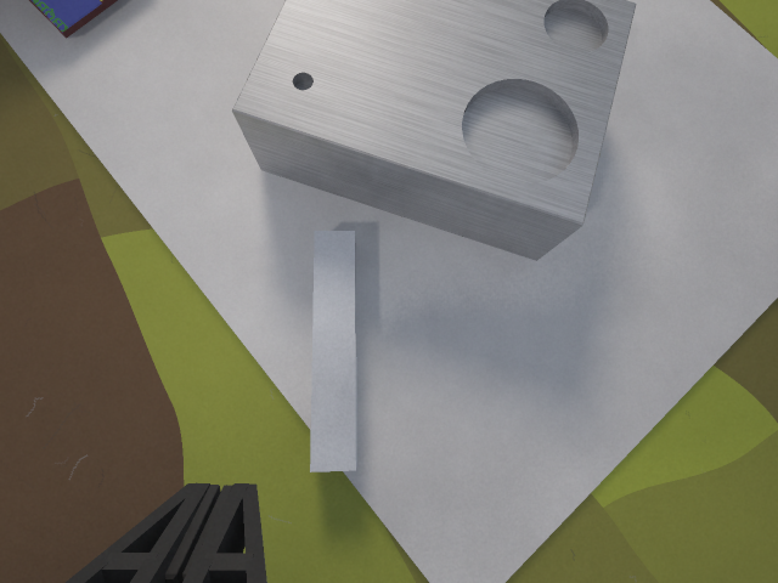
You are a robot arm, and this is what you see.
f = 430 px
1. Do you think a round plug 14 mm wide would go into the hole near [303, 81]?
No.
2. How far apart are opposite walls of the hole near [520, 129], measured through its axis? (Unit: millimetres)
38
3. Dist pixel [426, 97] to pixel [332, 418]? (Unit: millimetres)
108
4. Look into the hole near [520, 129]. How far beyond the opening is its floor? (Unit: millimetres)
5
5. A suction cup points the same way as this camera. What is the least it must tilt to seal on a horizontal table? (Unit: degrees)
13
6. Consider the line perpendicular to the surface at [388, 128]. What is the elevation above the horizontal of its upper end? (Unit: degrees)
90
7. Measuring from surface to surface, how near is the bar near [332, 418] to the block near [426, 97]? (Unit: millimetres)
16
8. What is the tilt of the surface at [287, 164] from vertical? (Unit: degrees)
0
